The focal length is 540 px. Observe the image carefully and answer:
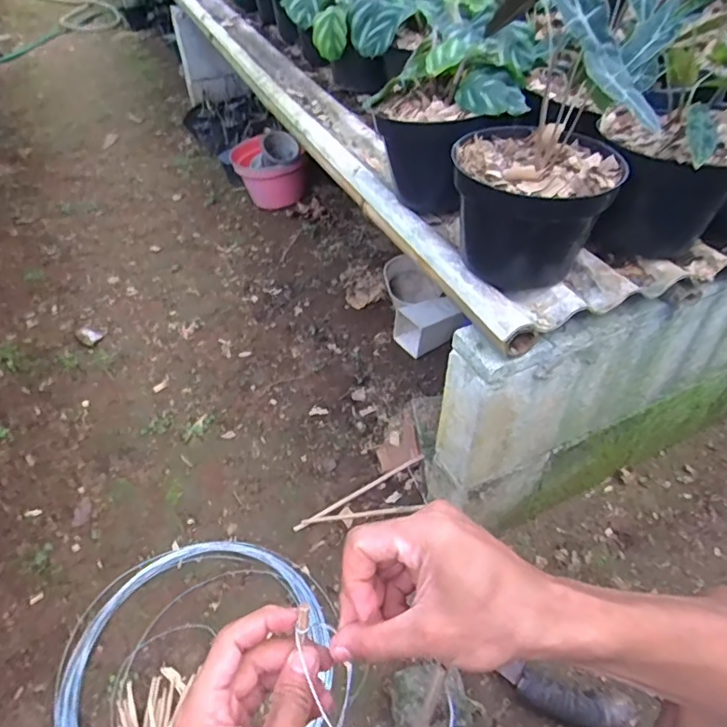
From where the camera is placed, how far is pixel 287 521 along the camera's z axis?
91.5 centimetres

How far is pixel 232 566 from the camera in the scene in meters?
0.867

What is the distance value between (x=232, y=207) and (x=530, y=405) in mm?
1284

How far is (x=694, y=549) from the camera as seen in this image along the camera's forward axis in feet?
2.835

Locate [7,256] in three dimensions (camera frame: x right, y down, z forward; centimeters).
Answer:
(-95.5, -28.7, 145.4)

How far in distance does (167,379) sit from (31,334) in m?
0.379

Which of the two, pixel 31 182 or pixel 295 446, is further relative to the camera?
pixel 31 182

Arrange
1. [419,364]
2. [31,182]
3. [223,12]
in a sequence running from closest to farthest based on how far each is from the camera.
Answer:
[419,364], [223,12], [31,182]

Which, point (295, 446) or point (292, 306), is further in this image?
point (292, 306)

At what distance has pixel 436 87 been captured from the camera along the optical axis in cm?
67.0

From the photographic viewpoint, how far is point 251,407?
3.595ft

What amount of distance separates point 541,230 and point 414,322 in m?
0.565

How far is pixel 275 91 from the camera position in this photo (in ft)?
3.648

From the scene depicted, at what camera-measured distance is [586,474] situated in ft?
2.914

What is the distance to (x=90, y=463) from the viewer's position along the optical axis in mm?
1001

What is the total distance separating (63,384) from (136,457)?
27.7 cm

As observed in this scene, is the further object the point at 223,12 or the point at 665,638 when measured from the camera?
the point at 223,12

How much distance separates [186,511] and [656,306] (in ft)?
2.567

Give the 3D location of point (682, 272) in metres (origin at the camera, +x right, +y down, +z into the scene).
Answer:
(0.379, -0.108, 0.643)

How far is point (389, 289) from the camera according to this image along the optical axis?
1296 millimetres

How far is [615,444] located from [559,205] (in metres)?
0.493

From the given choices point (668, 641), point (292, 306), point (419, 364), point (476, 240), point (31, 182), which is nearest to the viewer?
point (668, 641)

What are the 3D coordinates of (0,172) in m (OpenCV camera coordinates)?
(-1.230, -0.646, 1.834)
